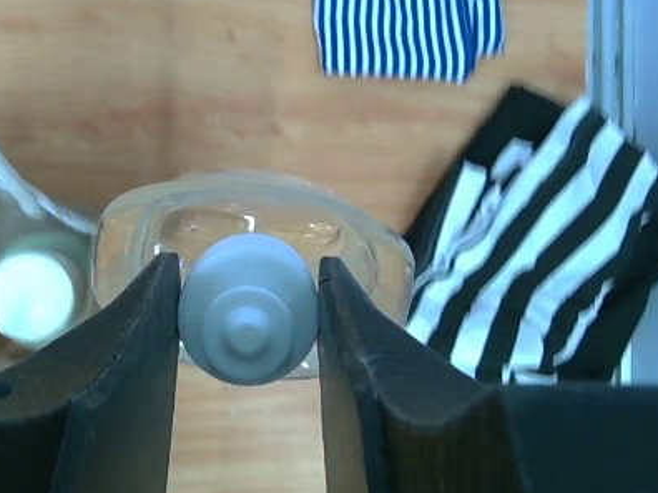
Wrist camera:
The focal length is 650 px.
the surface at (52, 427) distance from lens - 0.061 meters
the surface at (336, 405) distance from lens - 0.109 meters
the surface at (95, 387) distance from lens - 0.076 meters
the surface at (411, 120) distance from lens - 0.528 meters
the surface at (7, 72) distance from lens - 0.475 meters
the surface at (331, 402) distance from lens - 0.121 meters
